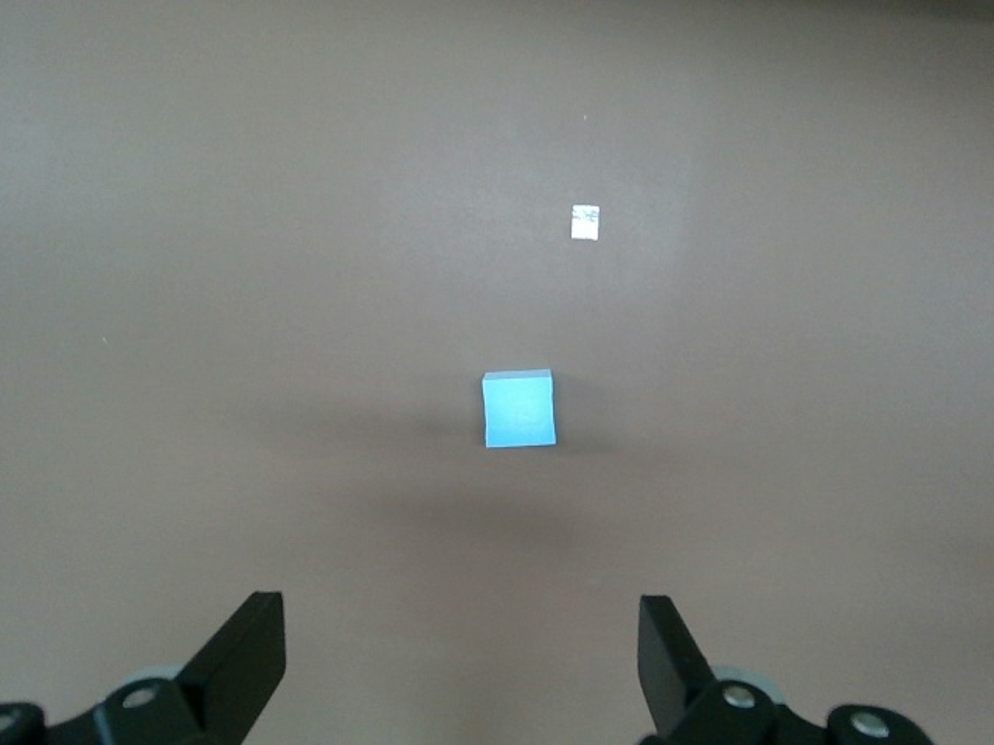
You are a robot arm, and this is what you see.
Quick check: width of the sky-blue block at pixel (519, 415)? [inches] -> Around 2 in.
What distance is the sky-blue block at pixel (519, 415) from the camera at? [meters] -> Around 0.53 m.
